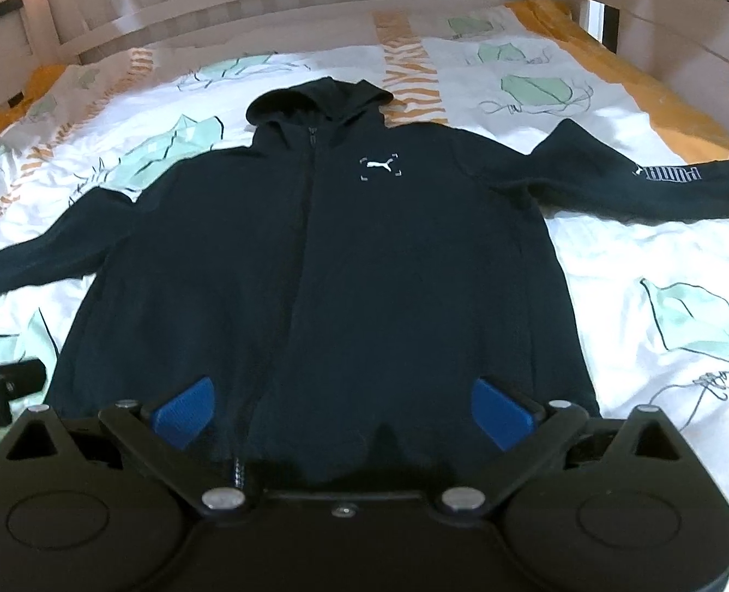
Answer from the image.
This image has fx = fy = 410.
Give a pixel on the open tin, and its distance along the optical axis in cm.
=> This image doesn't seem to have an open tin in it.
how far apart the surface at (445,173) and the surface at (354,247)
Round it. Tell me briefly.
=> Around 15 cm, point to point.
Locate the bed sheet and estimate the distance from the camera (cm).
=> (640,267), 29 cm
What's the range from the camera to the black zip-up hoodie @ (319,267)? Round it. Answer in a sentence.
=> It's 34 cm away.
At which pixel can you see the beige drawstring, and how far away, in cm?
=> This image doesn't seem to have a beige drawstring in it.
